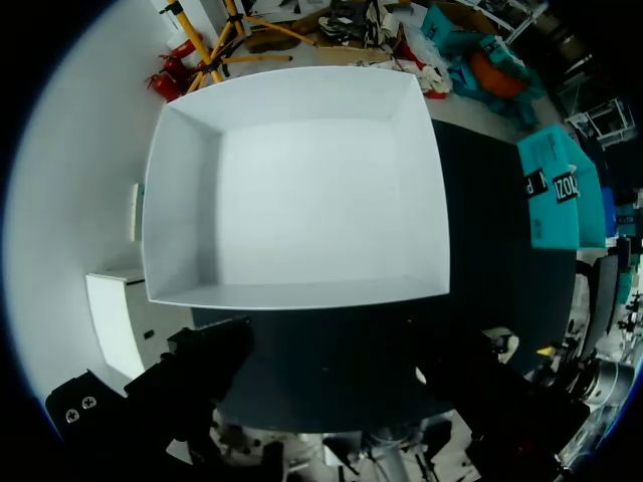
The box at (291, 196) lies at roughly 34 cm from the camera.
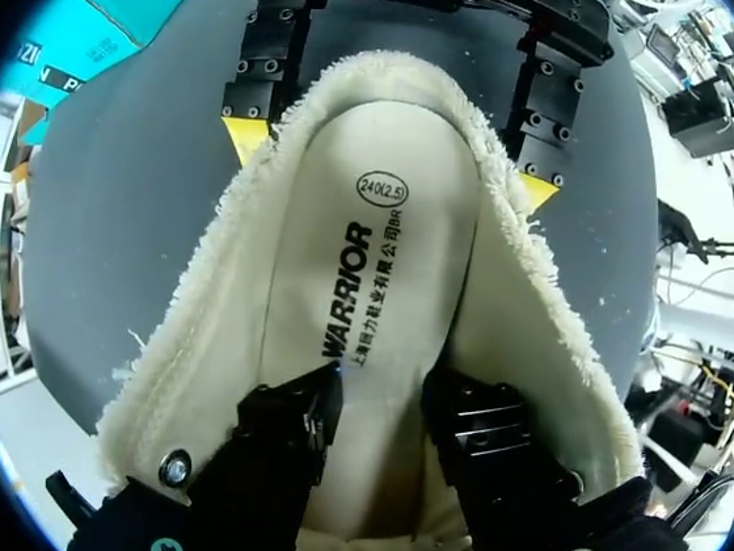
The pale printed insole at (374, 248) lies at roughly 10 cm from the camera.
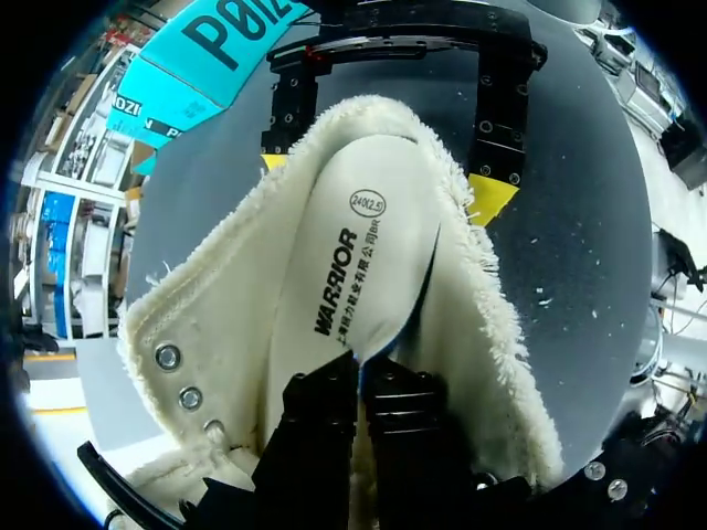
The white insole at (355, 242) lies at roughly 10 cm from the camera.
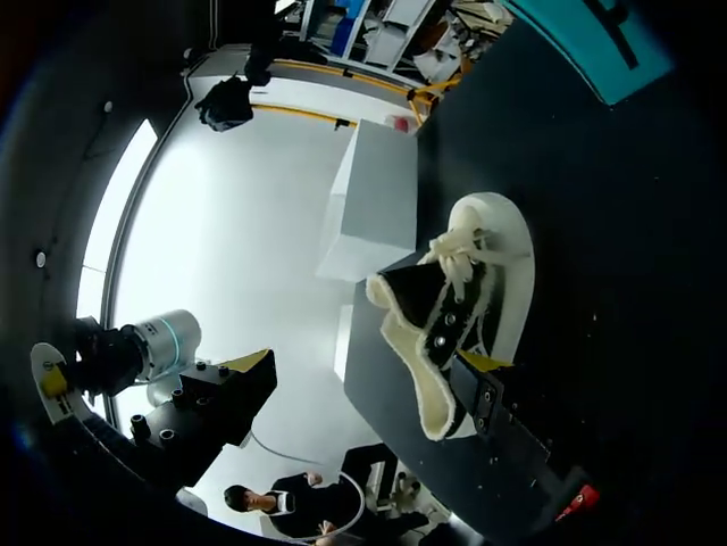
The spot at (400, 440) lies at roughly 33 cm from the camera.
